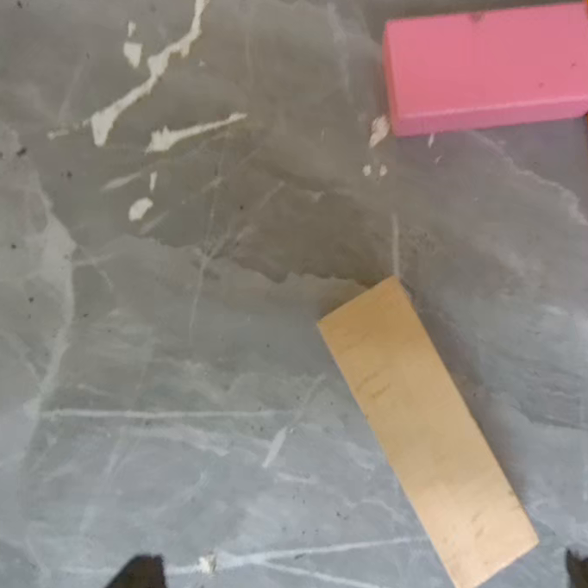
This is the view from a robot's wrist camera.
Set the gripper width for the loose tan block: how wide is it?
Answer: 2.5cm
